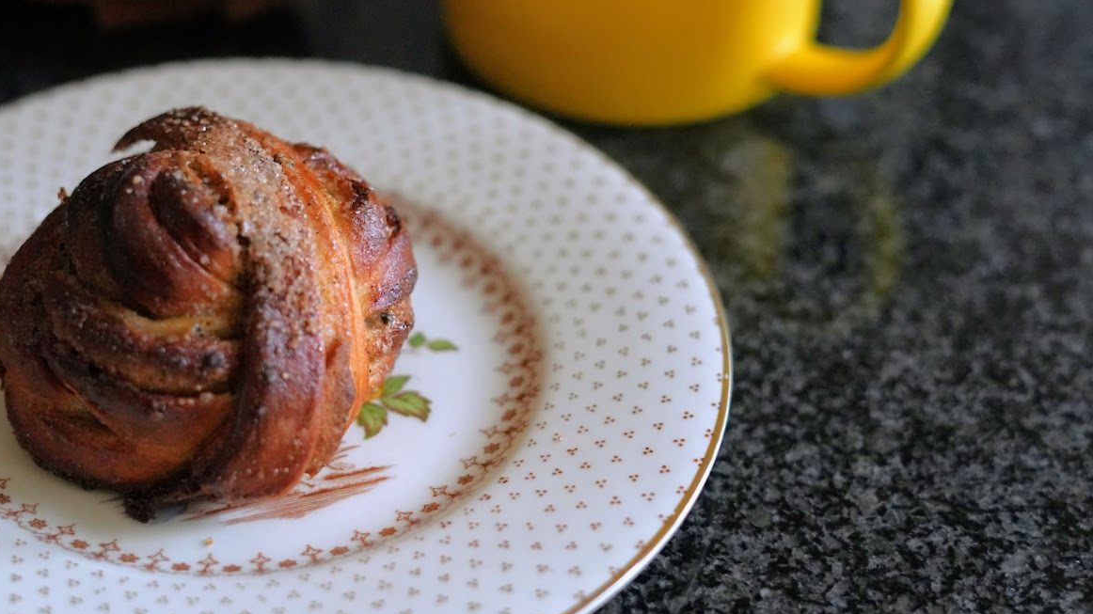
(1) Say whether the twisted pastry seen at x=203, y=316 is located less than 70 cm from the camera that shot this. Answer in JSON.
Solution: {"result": true}
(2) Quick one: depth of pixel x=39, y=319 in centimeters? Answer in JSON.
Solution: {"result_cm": 35.9}
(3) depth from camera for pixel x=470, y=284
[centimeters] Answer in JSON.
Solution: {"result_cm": 43.2}
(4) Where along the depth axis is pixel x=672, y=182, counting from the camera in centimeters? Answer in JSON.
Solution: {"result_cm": 48.3}
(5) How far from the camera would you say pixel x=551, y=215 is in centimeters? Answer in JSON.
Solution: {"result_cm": 43.9}
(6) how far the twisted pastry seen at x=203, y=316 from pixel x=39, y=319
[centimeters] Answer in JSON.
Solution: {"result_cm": 3.2}
